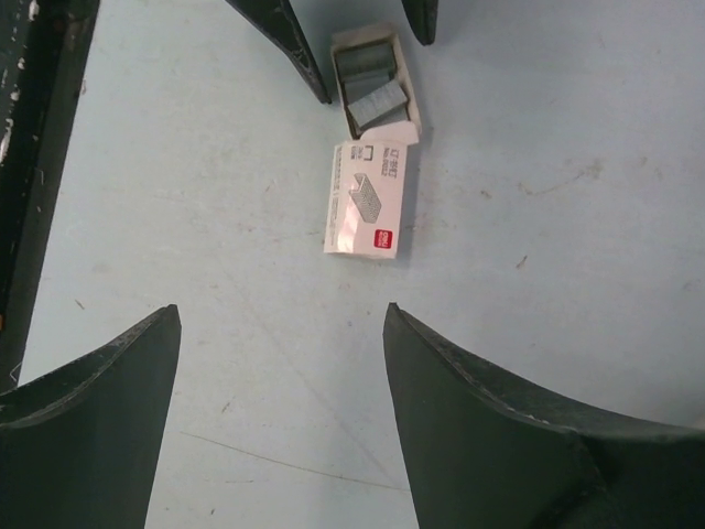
<question>What advance is still needed to bring the fingertips level with the small white box at (x=369, y=159)? Round it.</question>
<answer>approx. 10 centimetres</answer>
<question>I need to center on the small white box at (x=369, y=159). Shift left or right?</question>
<answer>right</answer>
